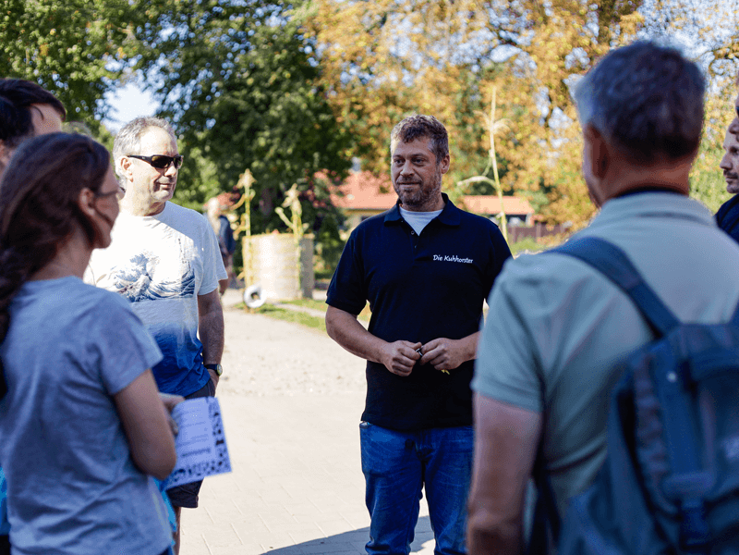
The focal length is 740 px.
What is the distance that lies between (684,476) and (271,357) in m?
10.5

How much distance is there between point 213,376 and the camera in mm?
3577

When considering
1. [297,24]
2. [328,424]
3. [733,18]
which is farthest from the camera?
[297,24]

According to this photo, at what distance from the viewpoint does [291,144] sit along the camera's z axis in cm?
2584

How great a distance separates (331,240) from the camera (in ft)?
113

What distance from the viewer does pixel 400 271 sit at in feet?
10.2

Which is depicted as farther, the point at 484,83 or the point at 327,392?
the point at 484,83

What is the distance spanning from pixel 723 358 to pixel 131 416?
1.21 meters

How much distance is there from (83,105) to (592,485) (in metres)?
11.4

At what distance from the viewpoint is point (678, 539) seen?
118cm

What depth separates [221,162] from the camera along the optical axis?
2707cm

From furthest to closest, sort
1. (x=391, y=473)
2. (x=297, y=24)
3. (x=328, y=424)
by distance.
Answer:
(x=297, y=24) → (x=328, y=424) → (x=391, y=473)

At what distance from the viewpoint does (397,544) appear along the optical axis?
305cm

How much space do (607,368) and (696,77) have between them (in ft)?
1.85

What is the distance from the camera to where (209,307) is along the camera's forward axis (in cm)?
365

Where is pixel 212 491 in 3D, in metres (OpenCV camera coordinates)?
(-1.15, 1.56, 5.35)

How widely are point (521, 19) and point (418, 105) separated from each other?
128 inches

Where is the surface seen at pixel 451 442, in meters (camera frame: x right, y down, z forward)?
(0.33, 0.67, 3.01)

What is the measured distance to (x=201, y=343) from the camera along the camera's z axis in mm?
3566

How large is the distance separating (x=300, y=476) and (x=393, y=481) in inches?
112

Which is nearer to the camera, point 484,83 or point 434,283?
point 434,283

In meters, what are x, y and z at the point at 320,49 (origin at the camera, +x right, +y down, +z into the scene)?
(-1.62, -7.46, 24.08)

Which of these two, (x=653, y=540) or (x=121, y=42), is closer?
(x=653, y=540)
